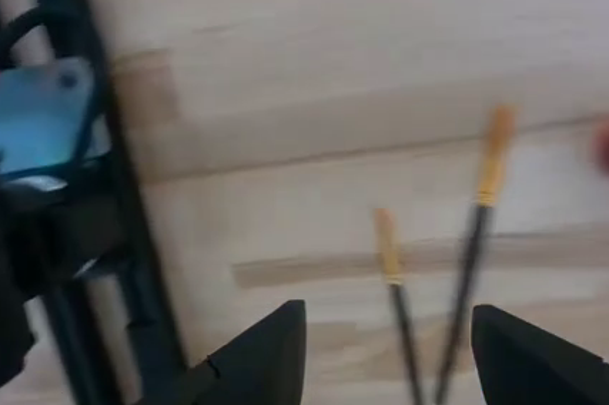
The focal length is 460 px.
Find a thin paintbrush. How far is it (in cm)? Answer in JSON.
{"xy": [504, 117], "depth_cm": 24.0}
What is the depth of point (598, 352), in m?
0.270
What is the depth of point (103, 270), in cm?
26.3
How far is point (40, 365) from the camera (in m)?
0.299
